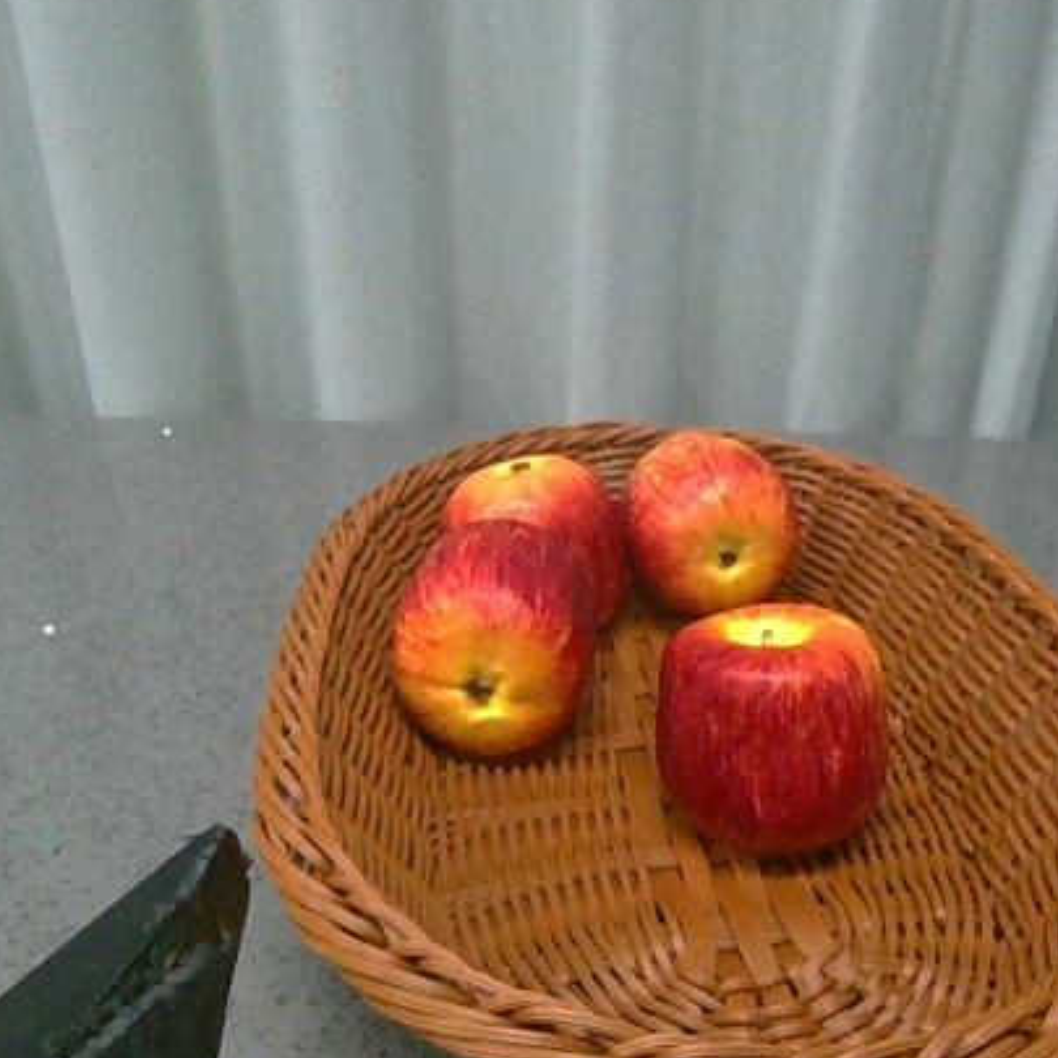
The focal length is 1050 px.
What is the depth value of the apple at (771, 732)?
26.8 centimeters.
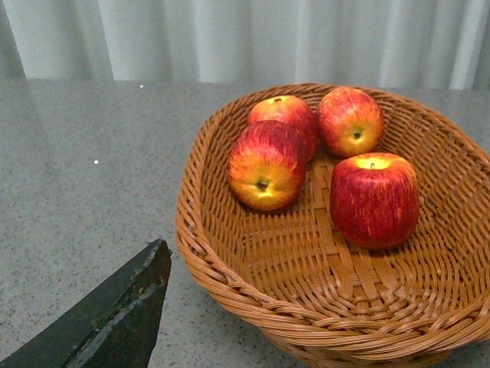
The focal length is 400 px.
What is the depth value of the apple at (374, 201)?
26.8 centimeters.
